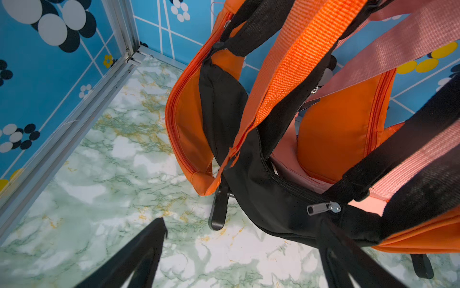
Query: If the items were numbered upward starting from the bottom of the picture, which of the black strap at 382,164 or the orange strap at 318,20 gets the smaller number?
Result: The black strap
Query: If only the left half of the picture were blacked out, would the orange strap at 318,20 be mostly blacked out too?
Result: No
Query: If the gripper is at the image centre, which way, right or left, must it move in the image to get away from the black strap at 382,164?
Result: Left
